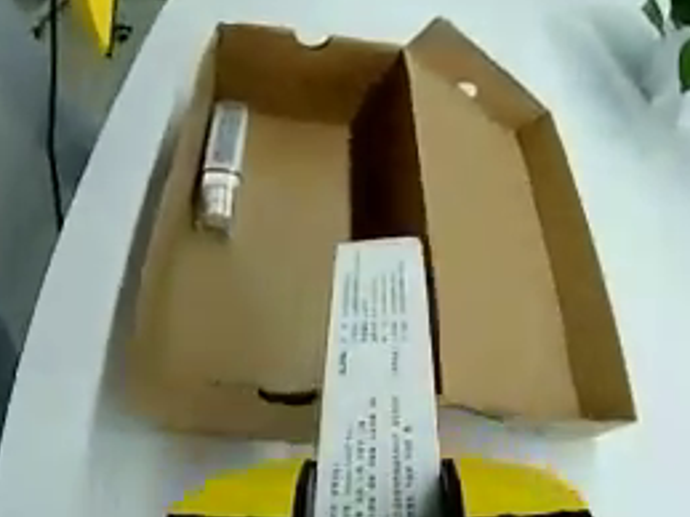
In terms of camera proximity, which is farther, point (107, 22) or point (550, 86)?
point (550, 86)

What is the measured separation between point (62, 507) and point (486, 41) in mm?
633

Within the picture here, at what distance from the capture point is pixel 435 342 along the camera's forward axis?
0.28 metres

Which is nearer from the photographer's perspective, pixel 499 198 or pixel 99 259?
pixel 99 259

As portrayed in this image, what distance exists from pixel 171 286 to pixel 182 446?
0.359ft

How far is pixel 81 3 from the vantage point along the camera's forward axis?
0.23 metres

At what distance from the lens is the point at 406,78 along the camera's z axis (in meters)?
0.41

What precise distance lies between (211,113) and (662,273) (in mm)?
423

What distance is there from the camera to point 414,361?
0.456 feet

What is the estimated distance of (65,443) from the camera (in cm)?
29.7

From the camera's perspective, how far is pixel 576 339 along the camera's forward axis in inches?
14.97

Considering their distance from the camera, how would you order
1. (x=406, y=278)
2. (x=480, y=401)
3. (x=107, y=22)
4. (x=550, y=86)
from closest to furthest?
(x=406, y=278), (x=107, y=22), (x=480, y=401), (x=550, y=86)

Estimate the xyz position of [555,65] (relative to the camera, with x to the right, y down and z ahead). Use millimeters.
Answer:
(257, -235, 626)

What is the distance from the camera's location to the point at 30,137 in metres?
0.38

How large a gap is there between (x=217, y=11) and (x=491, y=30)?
33.5cm

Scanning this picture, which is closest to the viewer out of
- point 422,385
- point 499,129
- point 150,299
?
point 422,385

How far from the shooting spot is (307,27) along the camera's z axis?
575 mm

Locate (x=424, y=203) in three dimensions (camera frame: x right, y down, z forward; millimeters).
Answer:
(48, -33, 334)

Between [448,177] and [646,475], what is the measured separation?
0.861 feet

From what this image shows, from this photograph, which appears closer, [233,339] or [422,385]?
[422,385]

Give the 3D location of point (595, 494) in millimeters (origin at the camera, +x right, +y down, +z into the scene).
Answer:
(168, 165, 334)

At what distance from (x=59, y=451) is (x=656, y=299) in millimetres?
476

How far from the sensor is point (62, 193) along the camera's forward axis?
41.7 cm
